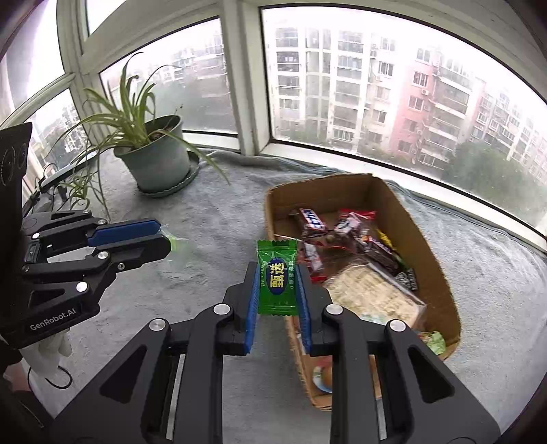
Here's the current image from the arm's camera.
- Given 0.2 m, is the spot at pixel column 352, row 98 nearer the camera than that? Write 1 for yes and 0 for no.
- 0
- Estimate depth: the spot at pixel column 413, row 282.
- 0.20 m
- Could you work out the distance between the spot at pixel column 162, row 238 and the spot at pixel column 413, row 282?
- 0.27 m
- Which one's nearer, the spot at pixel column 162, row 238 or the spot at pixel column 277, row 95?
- the spot at pixel column 162, row 238
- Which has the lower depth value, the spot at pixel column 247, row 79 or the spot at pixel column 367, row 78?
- the spot at pixel column 367, row 78
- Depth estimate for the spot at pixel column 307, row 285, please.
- 0.10 m
